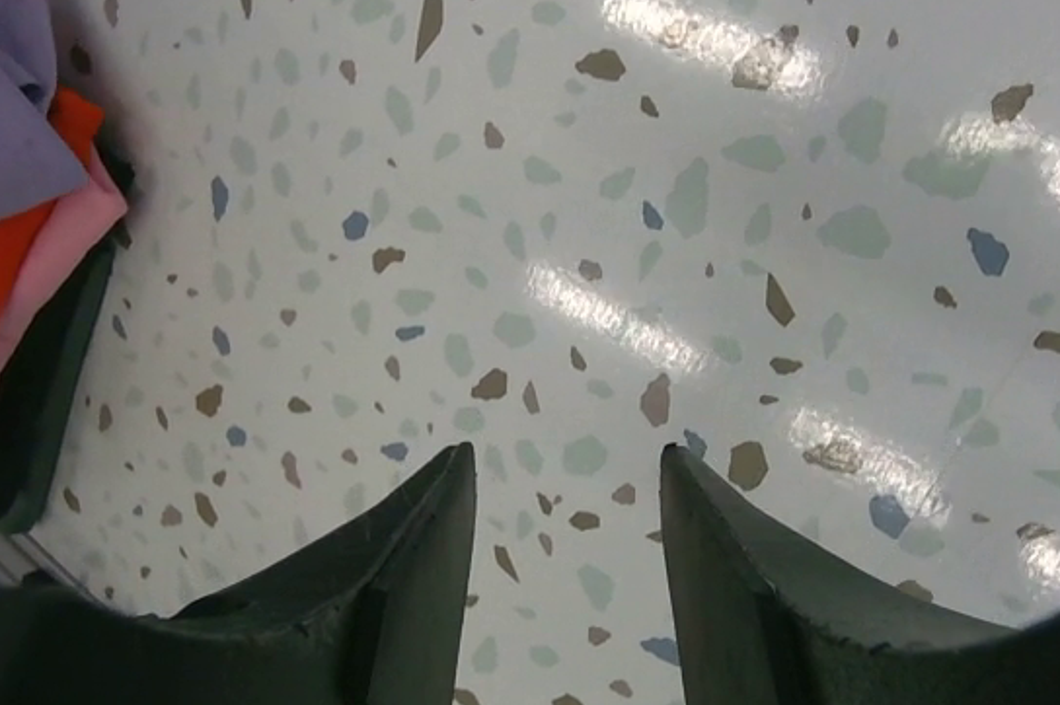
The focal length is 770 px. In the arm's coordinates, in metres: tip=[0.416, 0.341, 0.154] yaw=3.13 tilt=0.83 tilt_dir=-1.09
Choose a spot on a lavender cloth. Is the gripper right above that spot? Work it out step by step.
Lavender cloth: at (0, 162)
Where the gripper would land: (748, 359)
Error right in the picture ~ -0.327 m
Error up in the picture ~ 0.077 m
Picture right, in the arm's axes = (cos(yaw), sin(yaw)) = (cos(3.13), sin(3.13)) = (-1.000, 0.012)
Picture up, in the arm's axes = (-sin(yaw), cos(yaw)) = (-0.012, -1.000)
Move = error right * picture right + error up * picture up = -0.327 * (-1.000, 0.012) + 0.077 * (-0.012, -1.000) = (0.326, -0.081) m
Goal = tip + move = (0.416, 0.341) + (0.326, -0.081) = (0.742, 0.260) m
Distance to move = sqrt(0.326**2 + (-0.081)**2) = 0.336 m
Lined up (within 0.02 m)? 0.336 >= 0.02, so no
